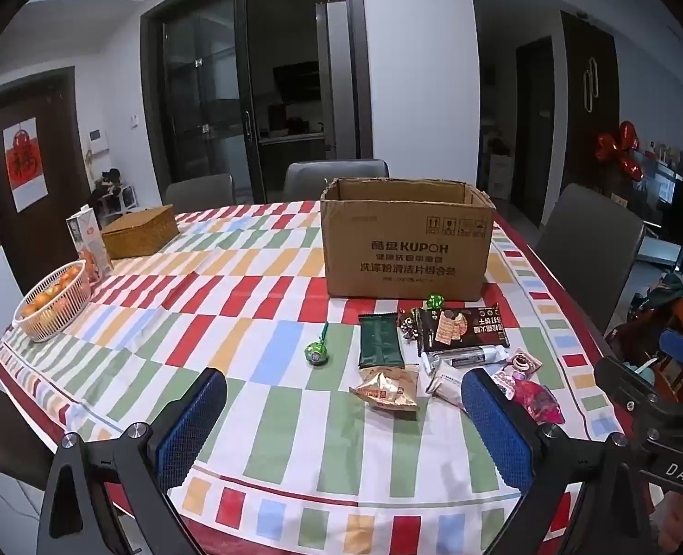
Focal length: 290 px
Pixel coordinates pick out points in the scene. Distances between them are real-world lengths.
Now find how far the spot at (407, 168) is from the spot at (513, 149). Tell me briefly. Straight line: 2.54 metres.
Need depth of the spot at (193, 77) from the camera. Tell me briefly. The camera is 1.40 metres from the spot at (193, 77).
Checking: how far is the spot at (513, 149) from my camera right now? Tell me briefly. Estimated at 2.91 metres.
Please report the distance between the lens and the spot at (464, 443). Tell me briefly. Estimated at 0.22 metres.
From the camera's viewpoint, is the spot at (351, 62) closer in than the spot at (281, 279)? no
